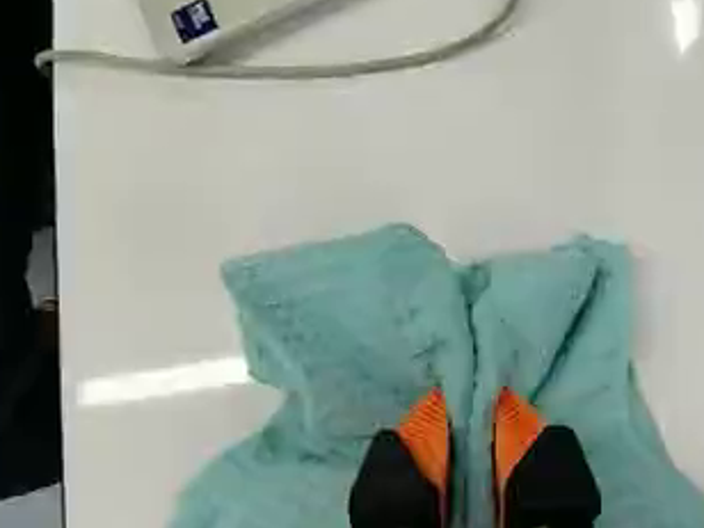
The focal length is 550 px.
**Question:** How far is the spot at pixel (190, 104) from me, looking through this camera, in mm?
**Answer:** The depth is 286 millimeters.

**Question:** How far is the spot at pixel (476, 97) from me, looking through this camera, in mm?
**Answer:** The depth is 246 millimeters.

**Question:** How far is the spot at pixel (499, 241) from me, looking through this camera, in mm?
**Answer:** The depth is 225 millimeters.

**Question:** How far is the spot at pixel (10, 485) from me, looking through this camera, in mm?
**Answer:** The depth is 591 millimeters.

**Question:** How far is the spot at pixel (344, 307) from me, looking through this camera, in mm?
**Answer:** The depth is 221 millimeters.

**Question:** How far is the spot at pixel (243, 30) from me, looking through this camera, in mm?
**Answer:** The depth is 278 millimeters.

